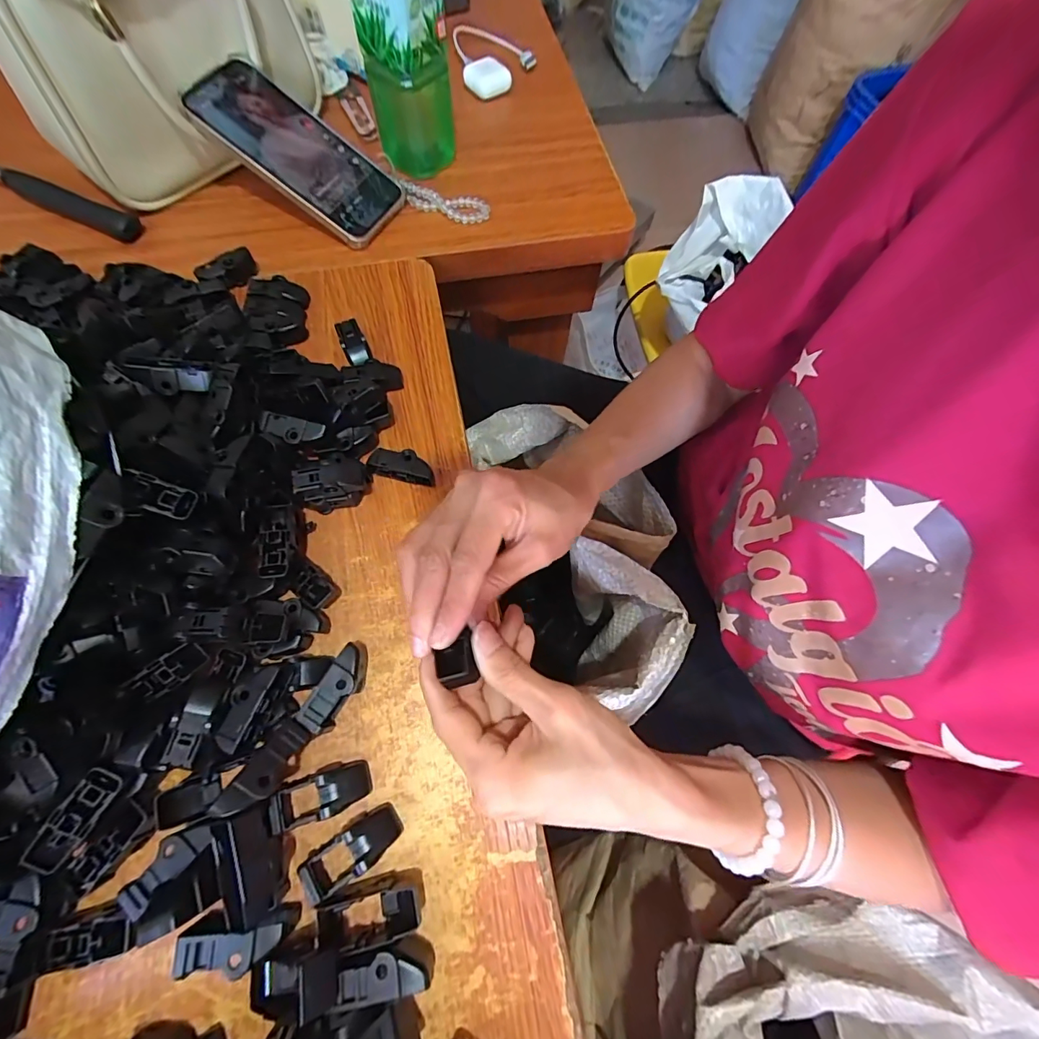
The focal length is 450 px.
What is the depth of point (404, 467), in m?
0.31
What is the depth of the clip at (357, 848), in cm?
24.1
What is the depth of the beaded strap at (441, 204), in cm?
42.6
